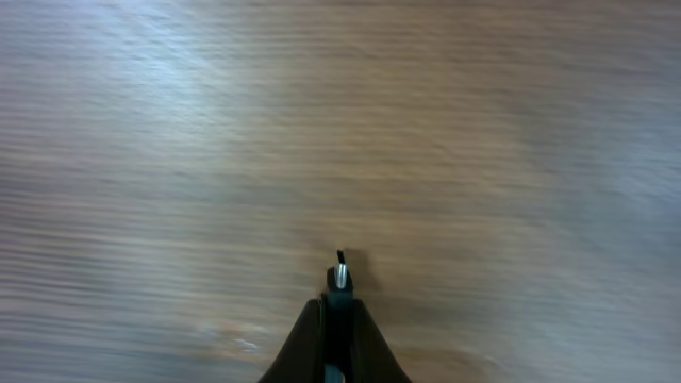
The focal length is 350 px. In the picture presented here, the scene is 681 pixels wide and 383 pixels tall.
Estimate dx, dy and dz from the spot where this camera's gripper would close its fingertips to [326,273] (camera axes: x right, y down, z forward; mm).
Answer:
(-3, -11, 4)

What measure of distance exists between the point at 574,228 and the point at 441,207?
0.034 m

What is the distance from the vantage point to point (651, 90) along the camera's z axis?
0.077 metres

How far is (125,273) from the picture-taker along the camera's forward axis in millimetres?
106

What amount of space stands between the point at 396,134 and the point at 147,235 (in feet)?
0.255

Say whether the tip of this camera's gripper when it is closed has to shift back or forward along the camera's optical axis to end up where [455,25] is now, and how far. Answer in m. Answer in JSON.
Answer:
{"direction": "back", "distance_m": 0.017}

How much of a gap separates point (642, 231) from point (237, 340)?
4.57 inches

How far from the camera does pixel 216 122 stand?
0.296 ft

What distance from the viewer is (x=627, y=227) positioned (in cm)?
8.5

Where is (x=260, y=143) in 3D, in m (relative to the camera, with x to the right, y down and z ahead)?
(-0.020, -0.012, 0.090)

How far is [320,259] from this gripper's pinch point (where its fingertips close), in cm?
1.6

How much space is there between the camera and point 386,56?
0.081 meters

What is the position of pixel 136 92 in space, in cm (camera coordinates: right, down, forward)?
(-5.3, -2.6, 9.0)

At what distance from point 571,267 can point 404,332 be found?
4.8cm

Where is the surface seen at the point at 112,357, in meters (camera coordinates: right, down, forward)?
(-0.077, 0.057, 0.116)

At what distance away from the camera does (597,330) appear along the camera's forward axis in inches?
3.69

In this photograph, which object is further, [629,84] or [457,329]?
[457,329]

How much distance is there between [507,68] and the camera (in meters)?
0.079

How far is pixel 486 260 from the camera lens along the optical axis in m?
0.092

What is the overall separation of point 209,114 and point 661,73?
0.106 meters

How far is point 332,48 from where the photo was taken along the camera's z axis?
0.270 feet

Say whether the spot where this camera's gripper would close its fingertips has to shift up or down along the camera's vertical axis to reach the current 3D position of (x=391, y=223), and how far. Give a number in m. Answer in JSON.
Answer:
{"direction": "up", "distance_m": 0.026}

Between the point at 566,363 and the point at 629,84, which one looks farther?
the point at 566,363
